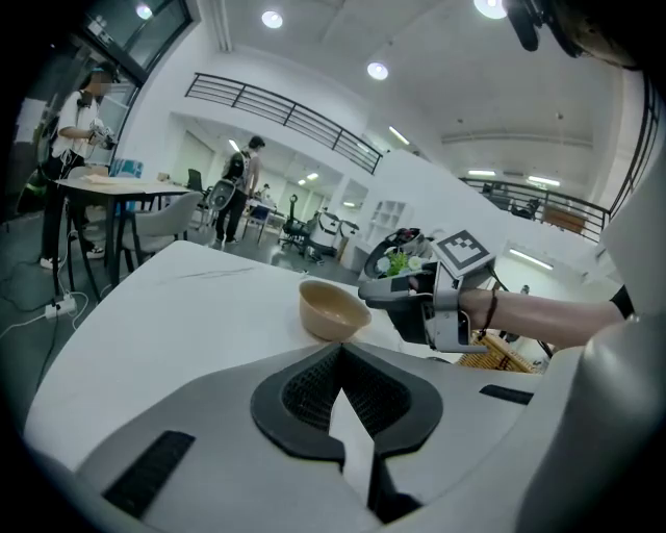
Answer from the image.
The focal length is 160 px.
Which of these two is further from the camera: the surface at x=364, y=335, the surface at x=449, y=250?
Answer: the surface at x=364, y=335
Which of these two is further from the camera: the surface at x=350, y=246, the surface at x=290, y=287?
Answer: the surface at x=350, y=246
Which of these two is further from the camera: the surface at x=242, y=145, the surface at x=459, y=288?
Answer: the surface at x=242, y=145
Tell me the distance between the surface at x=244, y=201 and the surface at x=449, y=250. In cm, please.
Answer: 263.7 centimeters
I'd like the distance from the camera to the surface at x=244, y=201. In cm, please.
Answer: 208.3 centimeters
